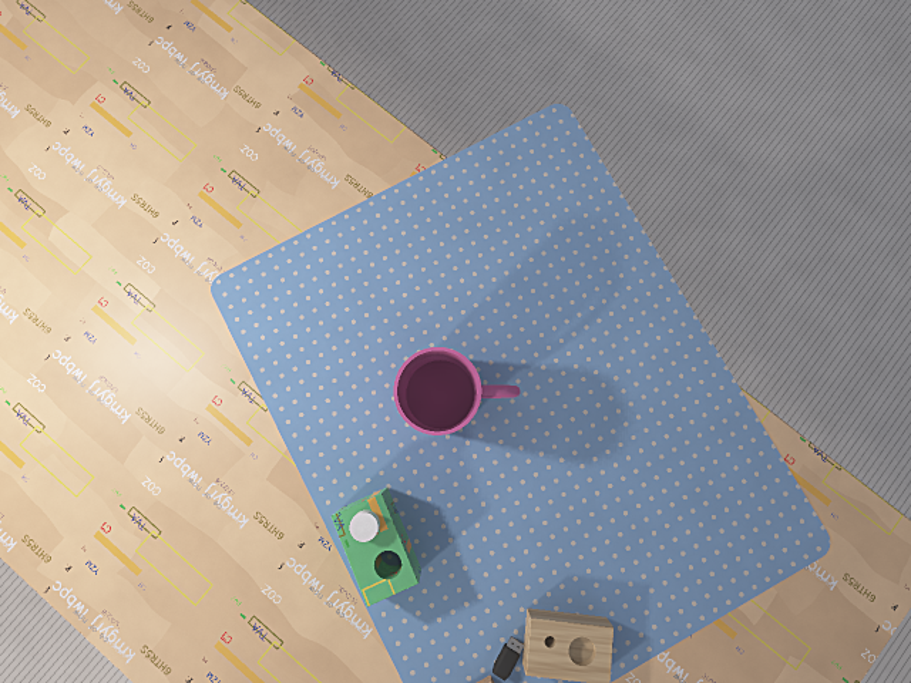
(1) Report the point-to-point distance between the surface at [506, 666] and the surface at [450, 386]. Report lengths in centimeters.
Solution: About 26.0cm.
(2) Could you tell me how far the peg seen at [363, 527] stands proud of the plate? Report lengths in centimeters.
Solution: About 1.3cm.
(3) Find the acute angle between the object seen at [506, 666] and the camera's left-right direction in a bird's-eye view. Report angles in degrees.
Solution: About 60°.
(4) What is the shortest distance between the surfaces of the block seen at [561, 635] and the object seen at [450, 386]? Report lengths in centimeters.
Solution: About 18.0cm.
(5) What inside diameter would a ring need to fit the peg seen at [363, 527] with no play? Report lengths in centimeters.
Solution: About 2.4cm.
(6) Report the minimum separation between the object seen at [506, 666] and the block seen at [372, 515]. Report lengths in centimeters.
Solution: About 10.1cm.
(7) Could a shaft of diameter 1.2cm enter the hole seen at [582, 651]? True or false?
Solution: True.
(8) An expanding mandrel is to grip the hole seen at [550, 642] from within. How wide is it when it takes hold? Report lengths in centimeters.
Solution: About 1.0cm.
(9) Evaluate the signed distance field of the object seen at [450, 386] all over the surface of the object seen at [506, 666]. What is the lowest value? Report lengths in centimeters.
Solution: About 19.6cm.
